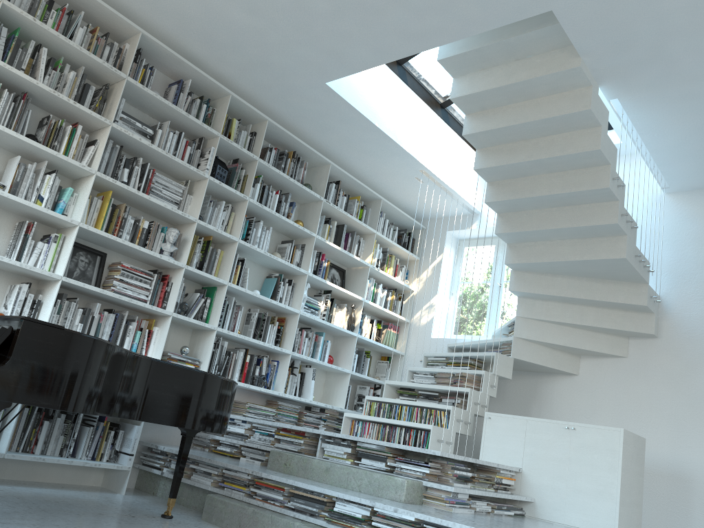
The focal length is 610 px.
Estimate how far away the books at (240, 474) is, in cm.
386.2
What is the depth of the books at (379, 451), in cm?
387.5
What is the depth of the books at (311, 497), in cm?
346.9
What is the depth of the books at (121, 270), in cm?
443.3
